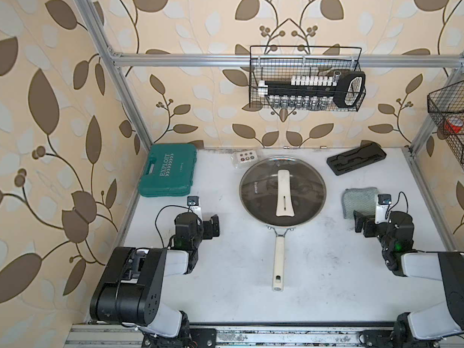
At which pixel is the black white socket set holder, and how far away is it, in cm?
(300, 93), 86.9 cm
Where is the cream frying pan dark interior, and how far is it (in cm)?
(280, 225), 88.0 cm
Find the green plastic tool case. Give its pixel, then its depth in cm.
(171, 168), 109.2 cm
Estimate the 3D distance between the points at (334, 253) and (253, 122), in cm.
60.5
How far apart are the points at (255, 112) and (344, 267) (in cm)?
66.9
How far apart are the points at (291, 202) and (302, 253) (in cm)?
18.3
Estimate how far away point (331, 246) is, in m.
0.946
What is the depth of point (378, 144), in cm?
124.3
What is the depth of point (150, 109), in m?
1.115
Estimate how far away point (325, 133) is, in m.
1.199
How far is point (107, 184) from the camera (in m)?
0.965
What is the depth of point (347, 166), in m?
1.145
